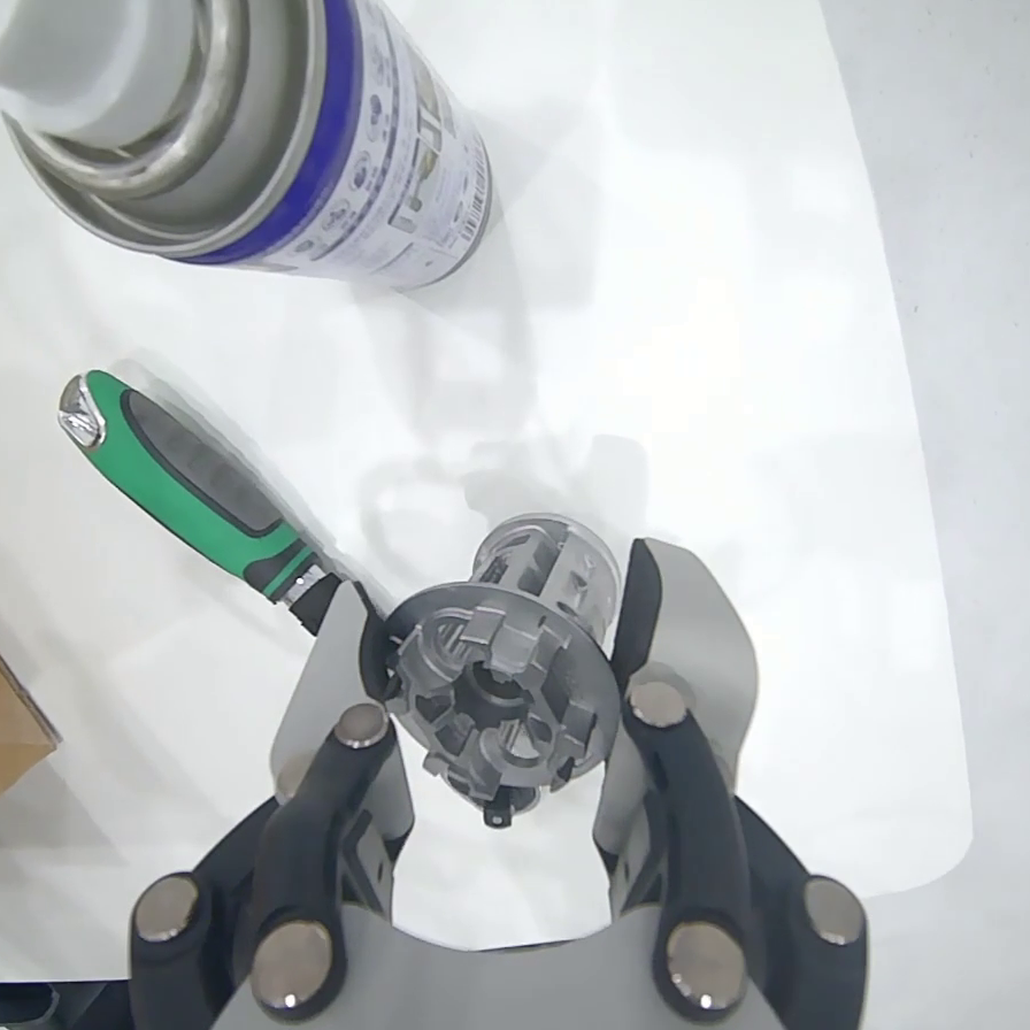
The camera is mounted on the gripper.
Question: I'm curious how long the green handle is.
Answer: around 8.5 centimetres

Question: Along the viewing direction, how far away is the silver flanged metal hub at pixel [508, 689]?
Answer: around 11.0 centimetres

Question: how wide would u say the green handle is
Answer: around 2.7 centimetres

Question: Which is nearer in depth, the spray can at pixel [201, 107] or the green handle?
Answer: the spray can

